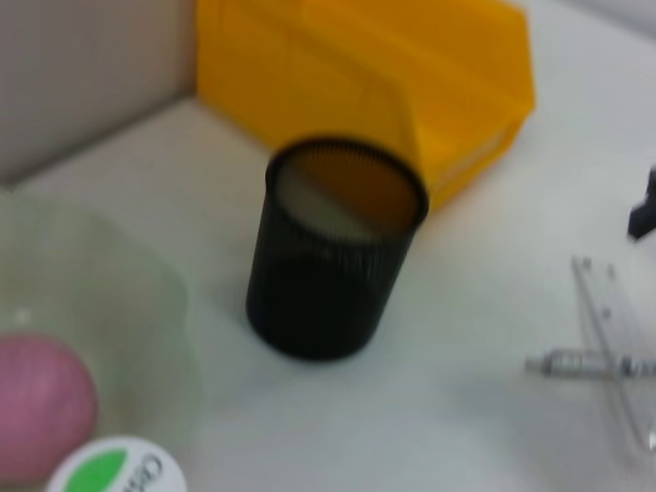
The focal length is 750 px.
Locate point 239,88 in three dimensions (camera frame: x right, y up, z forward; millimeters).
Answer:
(-62, 111, 527)

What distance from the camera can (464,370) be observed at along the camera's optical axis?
0.43m

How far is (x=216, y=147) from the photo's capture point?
531mm

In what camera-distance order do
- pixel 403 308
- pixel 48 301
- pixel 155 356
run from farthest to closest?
1. pixel 403 308
2. pixel 48 301
3. pixel 155 356

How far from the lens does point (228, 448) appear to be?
370 mm

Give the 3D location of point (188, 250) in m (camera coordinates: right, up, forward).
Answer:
(-0.086, -0.003, 0.457)

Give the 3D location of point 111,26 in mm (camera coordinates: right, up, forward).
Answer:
(-136, 138, 471)

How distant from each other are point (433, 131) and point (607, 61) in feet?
0.80

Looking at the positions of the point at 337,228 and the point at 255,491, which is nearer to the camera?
the point at 255,491

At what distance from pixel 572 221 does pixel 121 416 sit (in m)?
0.34

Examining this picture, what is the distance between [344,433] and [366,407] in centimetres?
2.1

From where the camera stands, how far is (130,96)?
1.710ft

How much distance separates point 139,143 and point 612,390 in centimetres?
34.0

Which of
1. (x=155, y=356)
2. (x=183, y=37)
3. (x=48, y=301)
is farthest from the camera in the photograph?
(x=183, y=37)

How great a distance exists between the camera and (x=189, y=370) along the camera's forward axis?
335mm

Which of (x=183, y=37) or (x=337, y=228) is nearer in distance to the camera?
(x=337, y=228)

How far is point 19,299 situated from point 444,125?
327 millimetres

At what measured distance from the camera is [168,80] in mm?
545

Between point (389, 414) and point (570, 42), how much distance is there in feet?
1.58

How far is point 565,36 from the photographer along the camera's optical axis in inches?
29.22

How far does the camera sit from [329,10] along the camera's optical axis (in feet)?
1.93

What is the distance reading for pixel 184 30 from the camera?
1.730 feet
